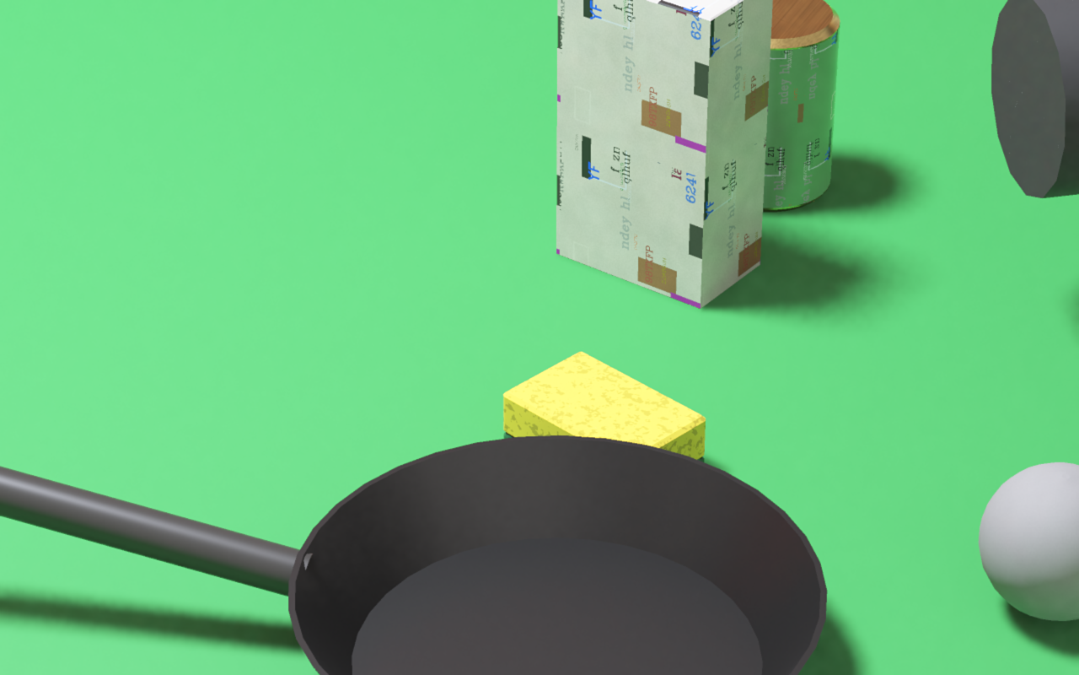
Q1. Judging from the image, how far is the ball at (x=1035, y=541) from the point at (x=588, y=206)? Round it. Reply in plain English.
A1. The ball at (x=1035, y=541) and the point at (x=588, y=206) sit about 0.4 m from each other.

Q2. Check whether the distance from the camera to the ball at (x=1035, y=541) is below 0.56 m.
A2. No.

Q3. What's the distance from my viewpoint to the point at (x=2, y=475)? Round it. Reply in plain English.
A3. The camera sees the point at (x=2, y=475) at a depth of 1.4 m.

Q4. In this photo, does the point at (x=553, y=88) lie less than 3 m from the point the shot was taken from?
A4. Yes.

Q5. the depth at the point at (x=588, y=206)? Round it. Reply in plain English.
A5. The distance between the lens and the point at (x=588, y=206) is 1.6 m.

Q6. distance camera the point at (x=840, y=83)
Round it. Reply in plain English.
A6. The estimated depth of the point at (x=840, y=83) from the camera is 1.8 m.

